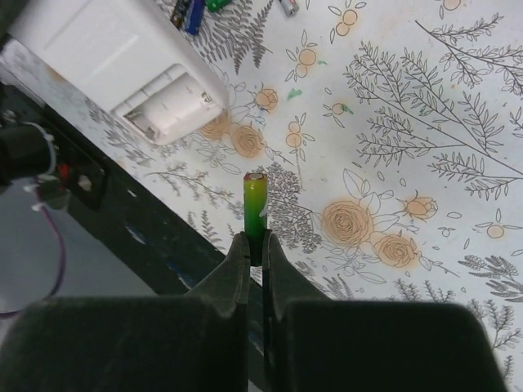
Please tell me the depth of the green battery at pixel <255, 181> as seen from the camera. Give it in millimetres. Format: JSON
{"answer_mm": 128}
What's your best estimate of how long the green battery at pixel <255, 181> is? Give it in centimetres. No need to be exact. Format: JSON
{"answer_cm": 4}
